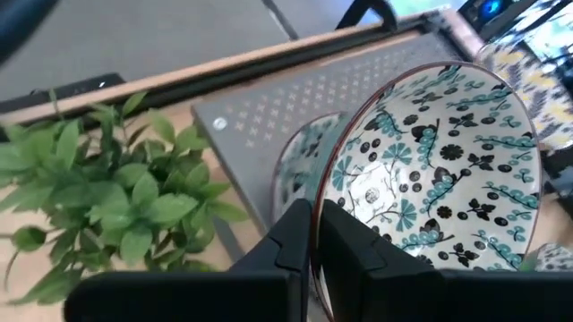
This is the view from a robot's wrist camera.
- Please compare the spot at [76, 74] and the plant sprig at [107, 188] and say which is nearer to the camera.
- The plant sprig at [107, 188].
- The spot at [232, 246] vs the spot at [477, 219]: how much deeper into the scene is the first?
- About 5.8 in.
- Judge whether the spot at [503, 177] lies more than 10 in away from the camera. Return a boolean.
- False
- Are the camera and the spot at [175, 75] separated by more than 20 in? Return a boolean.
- False
